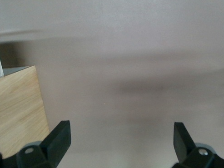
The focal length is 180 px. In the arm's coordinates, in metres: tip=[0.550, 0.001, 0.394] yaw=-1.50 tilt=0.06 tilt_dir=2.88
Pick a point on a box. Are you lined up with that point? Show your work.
Box: at (16, 106)
Going straight down, the gripper lands at: (133, 58)
Offset right in the image ≈ -0.312 m
Offset up in the image ≈ -0.111 m
Image right, in the arm's axes = (cos(yaw), sin(yaw)) = (cos(-1.50), sin(-1.50)) = (0.071, -0.997)
Image up, in the arm's axes = (-sin(yaw), cos(yaw)) = (0.997, 0.071)
Move = offset right × image right + offset up × image up = -0.312 × (0.071, -0.997) + (-0.111) × (0.997, 0.071) = (-0.133, 0.303) m
Goal = tip + move = (0.550, 0.001) + (-0.133, 0.303) = (0.417, 0.304) m
Length of the move = √((-0.133)² + 0.303²) = 0.331 m
Lined up (within 0.02 m)? 0.331 ≥ 0.02, so no
